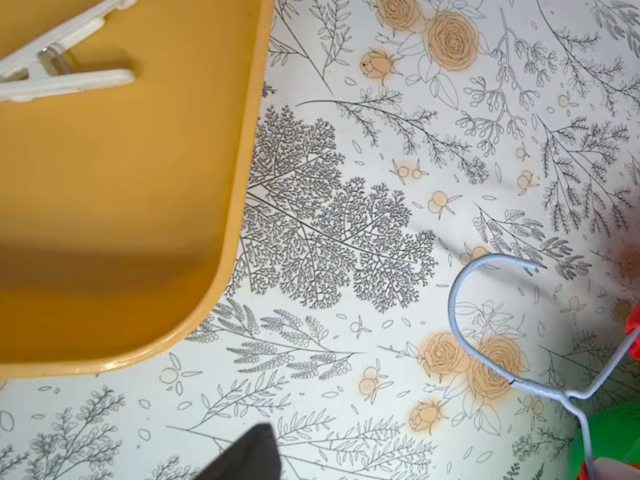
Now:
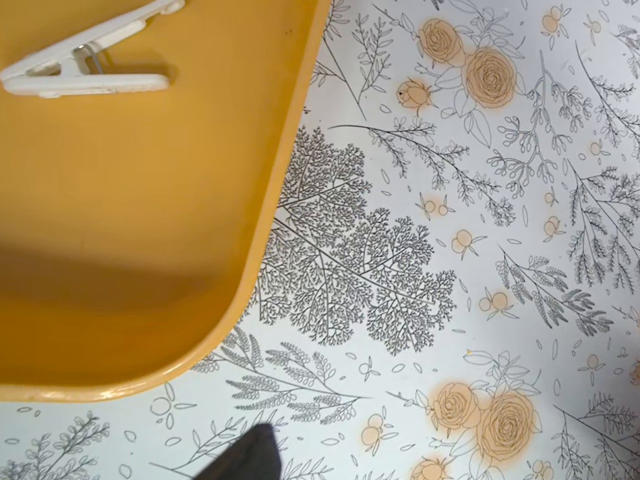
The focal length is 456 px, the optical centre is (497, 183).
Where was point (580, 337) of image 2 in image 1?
[560, 281]
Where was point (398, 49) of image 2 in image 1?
[357, 21]
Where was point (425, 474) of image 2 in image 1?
[422, 416]
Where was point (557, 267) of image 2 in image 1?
[533, 218]
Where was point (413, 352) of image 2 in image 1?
[401, 308]
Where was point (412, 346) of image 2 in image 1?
[399, 303]
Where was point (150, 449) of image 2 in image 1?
[164, 414]
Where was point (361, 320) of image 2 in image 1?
[348, 283]
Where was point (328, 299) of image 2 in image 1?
[314, 267]
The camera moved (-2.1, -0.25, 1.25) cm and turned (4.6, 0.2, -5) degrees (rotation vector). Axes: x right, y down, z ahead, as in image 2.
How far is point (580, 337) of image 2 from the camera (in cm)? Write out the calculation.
Match in image 1: (560, 281)
Lens distortion: small, but non-square pixels can throw off triangulation
Depth ≈ 33.4 cm
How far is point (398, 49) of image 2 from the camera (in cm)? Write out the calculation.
Match in image 1: (357, 21)
Lens distortion: small, but non-square pixels can throw off triangulation
Depth ≈ 28.7 cm
